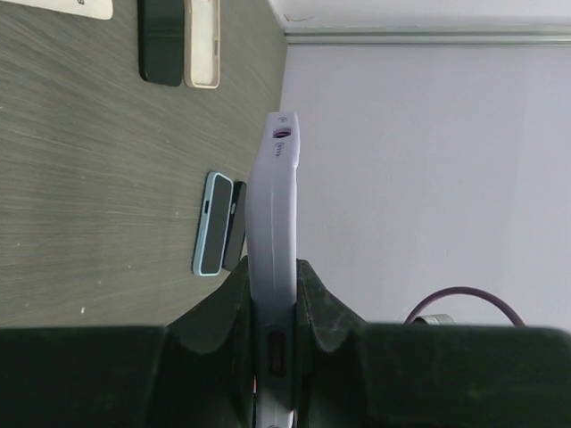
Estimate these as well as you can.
Input: Does point column 29, row 89 or point column 452, row 20 sit farther from the camera? Return JSON.
Output: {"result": "point column 452, row 20"}
Input: How much is the distance from point column 452, row 20 to point column 29, row 89 (centimeters)? Round it. Return JSON.
Output: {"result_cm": 78}
Input: What's nearer the camera in this picture, point column 227, row 62 or point column 293, row 177? Return JSON.
Output: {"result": "point column 293, row 177"}
Input: what is distance of point column 207, row 25 to the camera
(Unit: centimeters) Round it. Return JSON.
Output: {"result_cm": 49}
Input: Given 6.6 centimetres, is point column 245, row 370 nearer the camera than that? Return JSON.
Output: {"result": false}
Input: How far is point column 278, row 370 from me, looking through this camera (centimeters)? Round it. Return JSON.
Output: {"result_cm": 10}
Input: How far does point column 245, row 370 sit from point column 293, row 177 (centimeters)? Round it. Return JSON.
Output: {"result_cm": 5}
